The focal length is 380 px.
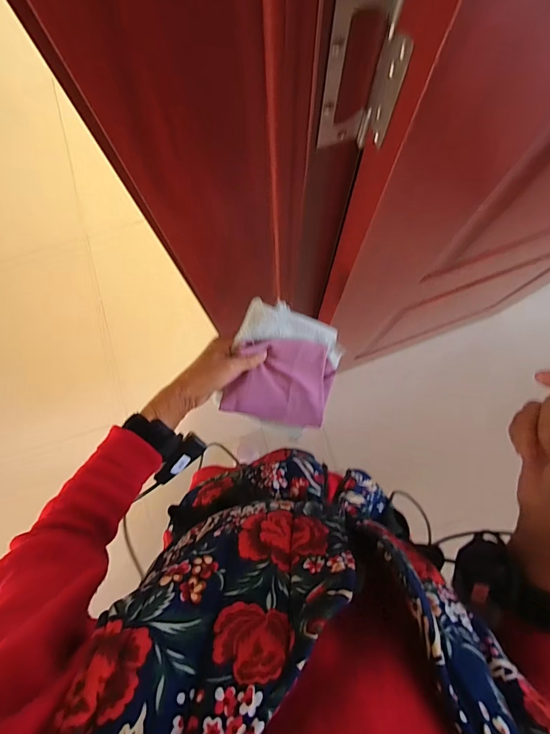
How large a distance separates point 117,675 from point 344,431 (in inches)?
67.14

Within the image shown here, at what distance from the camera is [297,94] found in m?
0.261

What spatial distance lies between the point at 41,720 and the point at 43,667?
1.08 inches

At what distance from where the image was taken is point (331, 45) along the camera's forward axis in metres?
0.245

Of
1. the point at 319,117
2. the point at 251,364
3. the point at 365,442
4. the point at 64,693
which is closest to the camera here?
the point at 64,693

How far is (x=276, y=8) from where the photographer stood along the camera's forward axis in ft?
0.689

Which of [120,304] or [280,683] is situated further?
[120,304]

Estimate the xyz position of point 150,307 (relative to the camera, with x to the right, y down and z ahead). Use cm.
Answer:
(-46.2, -22.3, 142.8)

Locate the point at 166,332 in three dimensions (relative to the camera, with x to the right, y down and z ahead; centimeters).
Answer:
(-39.9, -12.7, 141.6)

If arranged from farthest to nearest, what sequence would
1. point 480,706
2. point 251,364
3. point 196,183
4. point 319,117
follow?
point 251,364, point 196,183, point 319,117, point 480,706

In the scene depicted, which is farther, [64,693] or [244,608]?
[244,608]

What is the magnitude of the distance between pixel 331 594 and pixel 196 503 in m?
0.286

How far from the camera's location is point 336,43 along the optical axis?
0.800 feet

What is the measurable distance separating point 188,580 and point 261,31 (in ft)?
1.105

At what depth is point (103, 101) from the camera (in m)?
0.240

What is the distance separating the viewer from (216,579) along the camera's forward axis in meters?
0.251

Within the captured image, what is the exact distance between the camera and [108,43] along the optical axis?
206 mm

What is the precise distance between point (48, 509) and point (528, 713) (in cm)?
41.3

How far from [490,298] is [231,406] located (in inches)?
39.37

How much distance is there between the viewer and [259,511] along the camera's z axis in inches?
13.24

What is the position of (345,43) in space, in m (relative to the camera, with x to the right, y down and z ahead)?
(0.045, -0.206, 0.244)

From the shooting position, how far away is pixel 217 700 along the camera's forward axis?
0.608 ft

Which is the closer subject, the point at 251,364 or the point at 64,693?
the point at 64,693
